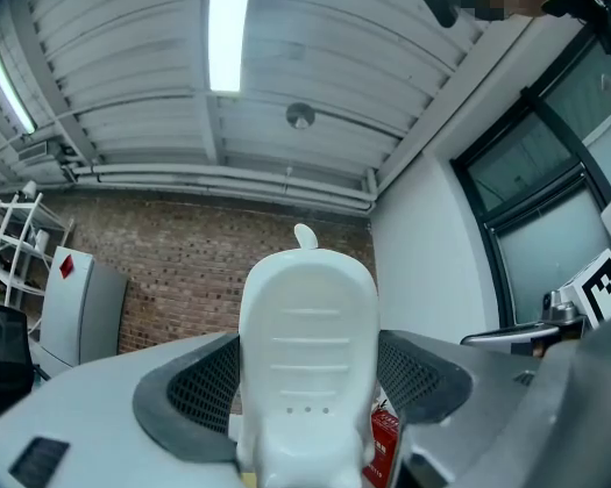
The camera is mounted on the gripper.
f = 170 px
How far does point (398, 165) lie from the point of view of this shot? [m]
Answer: Around 1.50 meters
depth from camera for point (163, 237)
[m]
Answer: Around 1.46 meters
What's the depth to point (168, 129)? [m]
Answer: Around 1.29 meters
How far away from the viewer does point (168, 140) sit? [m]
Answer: Around 1.40 meters
